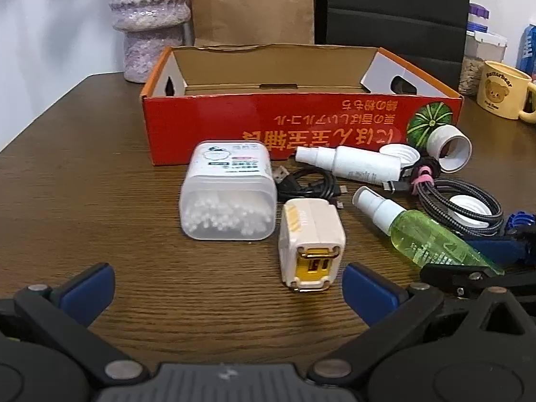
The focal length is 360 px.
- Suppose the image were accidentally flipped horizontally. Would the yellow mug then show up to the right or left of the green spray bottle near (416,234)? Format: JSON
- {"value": "left"}
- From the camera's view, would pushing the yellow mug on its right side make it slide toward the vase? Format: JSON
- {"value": "yes"}
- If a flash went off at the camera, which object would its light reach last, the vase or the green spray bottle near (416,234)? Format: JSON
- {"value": "the vase"}
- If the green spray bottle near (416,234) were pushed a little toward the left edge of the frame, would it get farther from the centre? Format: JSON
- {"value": "no"}
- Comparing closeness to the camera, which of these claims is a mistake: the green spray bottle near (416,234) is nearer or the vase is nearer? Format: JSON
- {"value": "the vase is nearer"}
